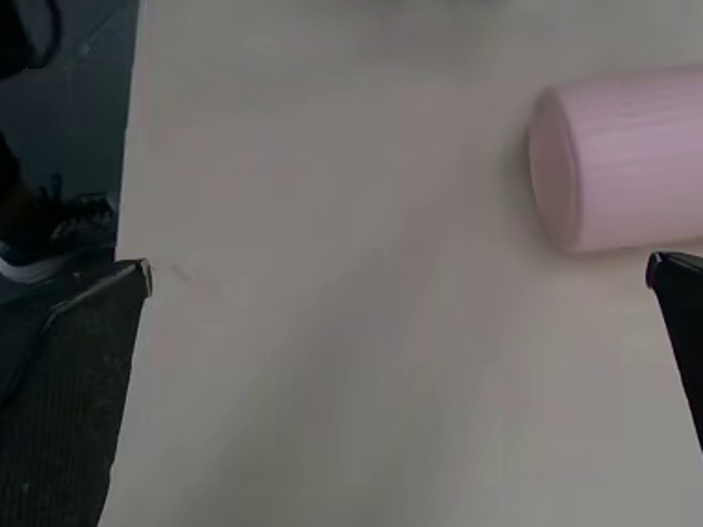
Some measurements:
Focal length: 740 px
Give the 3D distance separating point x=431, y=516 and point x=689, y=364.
20.2 cm.

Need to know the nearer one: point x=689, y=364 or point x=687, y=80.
Point x=689, y=364.

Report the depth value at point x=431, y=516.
27.7 cm.

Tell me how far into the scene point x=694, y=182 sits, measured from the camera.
27.9 cm.

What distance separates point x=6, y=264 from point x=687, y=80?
103.3 cm.

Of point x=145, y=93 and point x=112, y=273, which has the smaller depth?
Point x=112, y=273.

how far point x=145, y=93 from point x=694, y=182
28.6 cm.

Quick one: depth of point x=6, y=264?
109.3 cm.

